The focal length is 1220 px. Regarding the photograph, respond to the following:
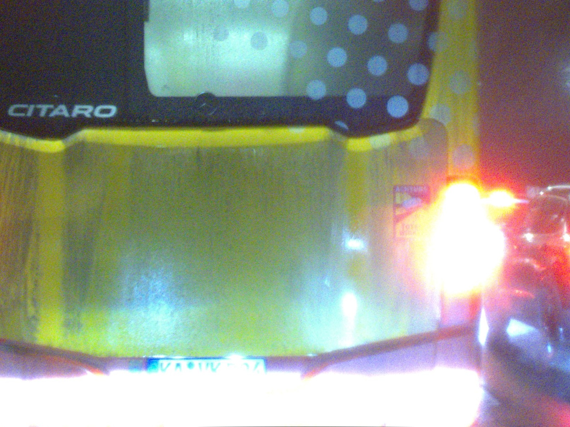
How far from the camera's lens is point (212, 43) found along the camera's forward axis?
5350 millimetres

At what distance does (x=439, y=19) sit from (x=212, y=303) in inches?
62.9

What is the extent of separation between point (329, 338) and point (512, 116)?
1241mm

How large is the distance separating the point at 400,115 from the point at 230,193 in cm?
83

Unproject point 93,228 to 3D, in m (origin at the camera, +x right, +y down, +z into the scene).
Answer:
(-0.84, 0.06, 5.37)

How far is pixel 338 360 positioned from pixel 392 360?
238 mm

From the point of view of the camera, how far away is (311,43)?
17.6 ft

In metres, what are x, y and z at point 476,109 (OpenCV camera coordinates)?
(0.85, -0.46, 5.41)

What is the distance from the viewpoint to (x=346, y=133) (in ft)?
17.8

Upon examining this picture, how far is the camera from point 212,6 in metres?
5.35

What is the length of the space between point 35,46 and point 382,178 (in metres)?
1.63

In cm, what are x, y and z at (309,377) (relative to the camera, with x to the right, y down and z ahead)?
(11, 72, 541)

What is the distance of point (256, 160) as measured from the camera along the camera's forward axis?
5390 mm

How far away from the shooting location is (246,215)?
17.6 feet

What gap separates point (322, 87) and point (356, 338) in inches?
43.8

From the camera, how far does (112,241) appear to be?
17.7 ft

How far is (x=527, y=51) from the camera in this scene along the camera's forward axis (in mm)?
5330

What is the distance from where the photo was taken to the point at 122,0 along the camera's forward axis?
5344 mm
